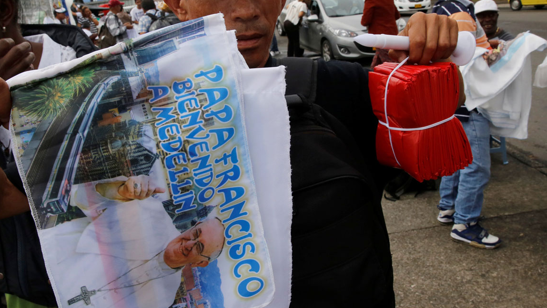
- the sneaker at (474, 236) len: 1 foot.
- the sneaker at (474, 236) observed depth: 11 feet.
- camera-to-man wearing white cap at (490, 20) distance: 13 feet.
